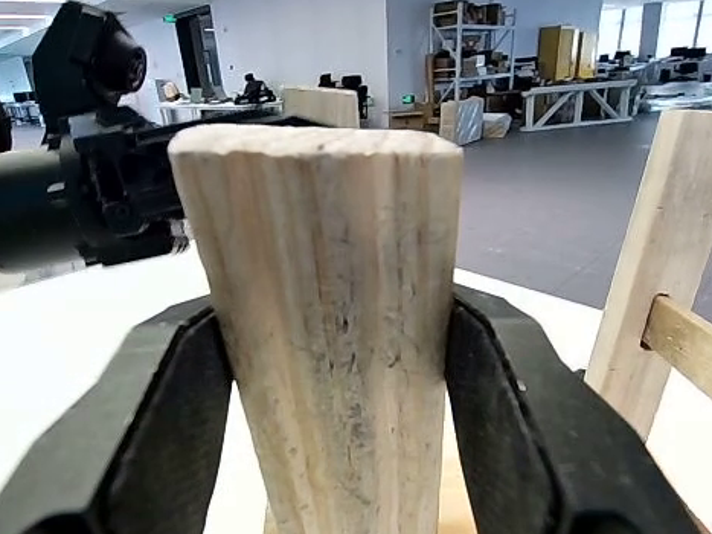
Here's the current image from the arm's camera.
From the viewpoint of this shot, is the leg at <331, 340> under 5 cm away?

No.

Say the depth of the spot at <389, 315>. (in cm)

Maybe 8.0 cm.

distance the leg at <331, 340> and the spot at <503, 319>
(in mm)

Roughly 29 mm.

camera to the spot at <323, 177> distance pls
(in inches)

I'd estimate 2.8 in.

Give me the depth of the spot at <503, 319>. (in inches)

3.0 in.

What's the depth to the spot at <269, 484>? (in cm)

Maybe 10.2 cm.

